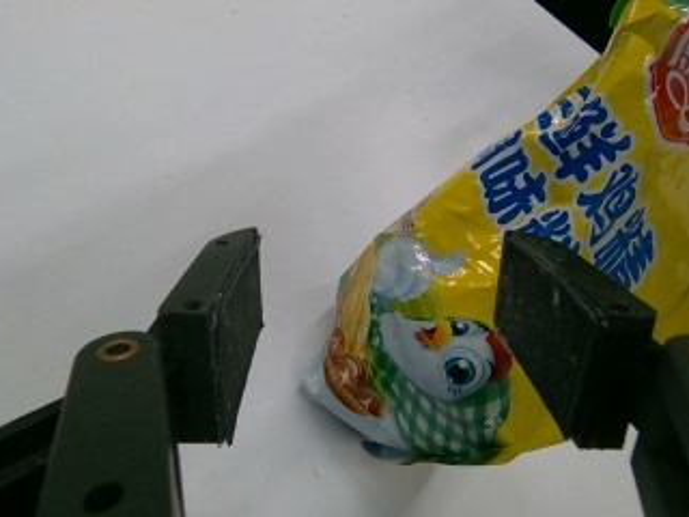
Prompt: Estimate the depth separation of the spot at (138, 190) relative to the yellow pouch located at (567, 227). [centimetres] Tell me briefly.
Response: by 9.1cm

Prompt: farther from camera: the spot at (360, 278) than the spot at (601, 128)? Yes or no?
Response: yes

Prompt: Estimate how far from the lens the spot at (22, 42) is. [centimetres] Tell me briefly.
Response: Its depth is about 25.6cm.

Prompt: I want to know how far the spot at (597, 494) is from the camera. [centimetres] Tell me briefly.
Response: The spot at (597, 494) sits about 25.0cm away.

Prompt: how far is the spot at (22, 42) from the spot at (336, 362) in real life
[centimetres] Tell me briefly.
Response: Just about 25.0cm.

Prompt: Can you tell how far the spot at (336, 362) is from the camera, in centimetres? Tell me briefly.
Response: That's 19.1cm.

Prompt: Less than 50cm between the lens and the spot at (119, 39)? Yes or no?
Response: yes

